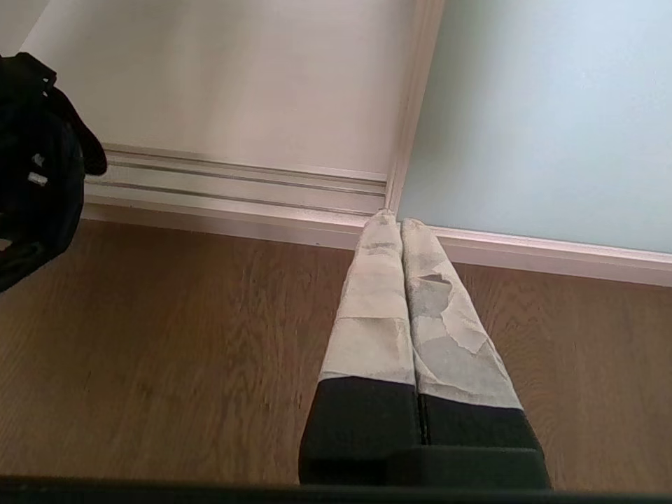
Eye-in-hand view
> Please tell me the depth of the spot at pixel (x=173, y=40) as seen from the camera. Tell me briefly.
Along the camera's viewing axis, the spot at pixel (x=173, y=40) is 86.8 cm out.
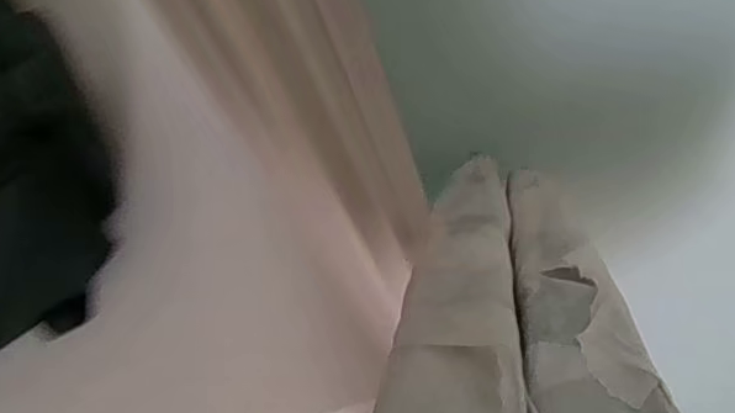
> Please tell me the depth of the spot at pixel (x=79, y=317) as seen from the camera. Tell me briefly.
Along the camera's viewing axis, the spot at pixel (x=79, y=317) is 52.4 cm out.
